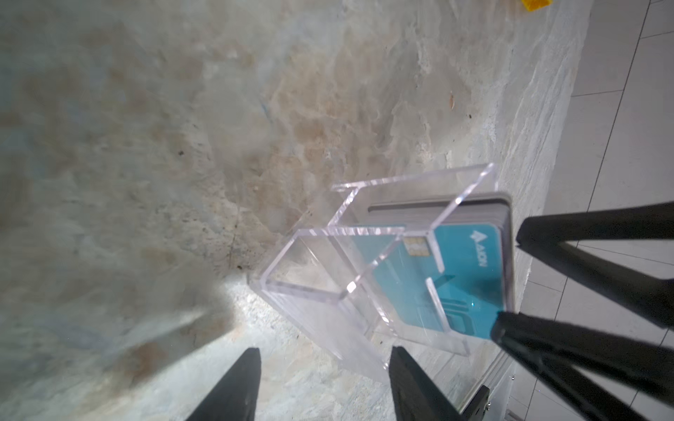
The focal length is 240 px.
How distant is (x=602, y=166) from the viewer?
399mm

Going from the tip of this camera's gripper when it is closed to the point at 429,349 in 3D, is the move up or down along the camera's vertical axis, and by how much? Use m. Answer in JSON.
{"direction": "down", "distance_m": 0.071}

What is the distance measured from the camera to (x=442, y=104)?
16.7 centimetres

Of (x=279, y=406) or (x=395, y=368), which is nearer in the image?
(x=395, y=368)

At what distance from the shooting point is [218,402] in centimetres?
6.5

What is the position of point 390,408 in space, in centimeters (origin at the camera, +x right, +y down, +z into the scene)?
(6.2, 16.1, 22.0)

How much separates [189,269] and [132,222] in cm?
2.4

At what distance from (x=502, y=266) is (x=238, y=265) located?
104 millimetres

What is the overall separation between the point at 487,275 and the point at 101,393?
0.15 metres

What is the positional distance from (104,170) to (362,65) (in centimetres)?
11.4

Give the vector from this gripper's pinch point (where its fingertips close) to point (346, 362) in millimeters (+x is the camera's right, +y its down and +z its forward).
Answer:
(15, 37, 64)

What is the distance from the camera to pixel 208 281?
0.10 meters

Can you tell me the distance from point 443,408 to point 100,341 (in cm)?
10.9

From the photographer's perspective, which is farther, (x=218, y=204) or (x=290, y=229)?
(x=290, y=229)

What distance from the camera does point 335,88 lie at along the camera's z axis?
112 millimetres

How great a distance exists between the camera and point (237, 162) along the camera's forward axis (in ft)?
0.30

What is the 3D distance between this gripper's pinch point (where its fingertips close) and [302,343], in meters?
0.04

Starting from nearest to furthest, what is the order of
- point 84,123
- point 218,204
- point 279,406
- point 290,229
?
point 84,123
point 218,204
point 290,229
point 279,406

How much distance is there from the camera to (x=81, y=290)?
0.240ft

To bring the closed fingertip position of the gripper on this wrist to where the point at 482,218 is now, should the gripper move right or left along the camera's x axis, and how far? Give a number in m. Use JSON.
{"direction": "right", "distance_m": 0.053}

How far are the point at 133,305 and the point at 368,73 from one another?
0.14 metres

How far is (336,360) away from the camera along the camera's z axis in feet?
0.51

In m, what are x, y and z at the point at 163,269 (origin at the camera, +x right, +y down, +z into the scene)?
(-0.059, 0.016, 0.086)

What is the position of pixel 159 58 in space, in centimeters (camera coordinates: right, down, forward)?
(-5.1, -4.8, 7.3)

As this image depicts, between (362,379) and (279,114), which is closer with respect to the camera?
(279,114)

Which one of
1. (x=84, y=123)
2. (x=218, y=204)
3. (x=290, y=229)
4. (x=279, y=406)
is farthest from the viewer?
(x=279, y=406)

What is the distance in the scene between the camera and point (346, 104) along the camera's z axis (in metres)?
0.12
